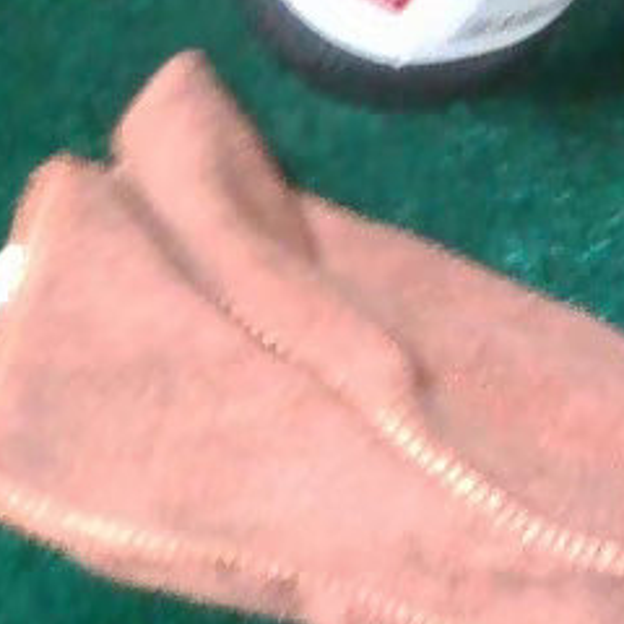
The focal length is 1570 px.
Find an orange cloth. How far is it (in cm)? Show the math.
Position in the image: (362, 492)
Opposite edges: (257, 611), (480, 266)
Size in pixels = sqrt((480 - 257)^2 + (611 - 266)^2) = 411 px
Actual size ≈ 8.7 cm
Distance = focal length * actual size / size in pixels = 1570 * 8.7 / 411 = 33.2 cm
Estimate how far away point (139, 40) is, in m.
0.343
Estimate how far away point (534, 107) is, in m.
0.347
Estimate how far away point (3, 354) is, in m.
0.318
